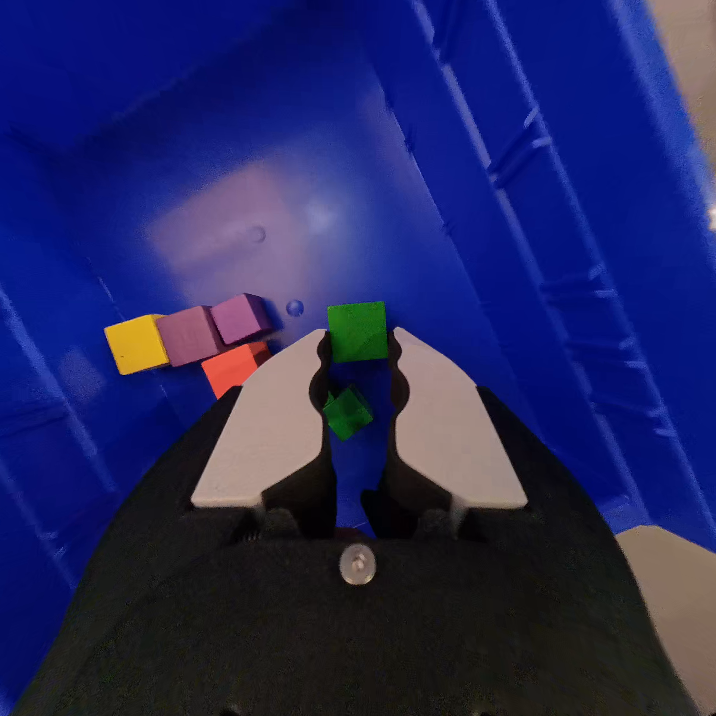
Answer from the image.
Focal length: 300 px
How much further from the camera does pixel (574, 347) appear to be than pixel (600, 89)? Round it.
0.04 meters
What distance is the green cube at (357, 331) from the camera at? Round it.
0.13 meters
distance from camera to pixel (77, 203)? Round it.
0.17 meters
Pixel (696, 106) or pixel (22, 548): which one is farther away from the camera?
pixel (696, 106)
Give the depth of pixel (512, 137) relative to the camera. Round it.
0.09 meters
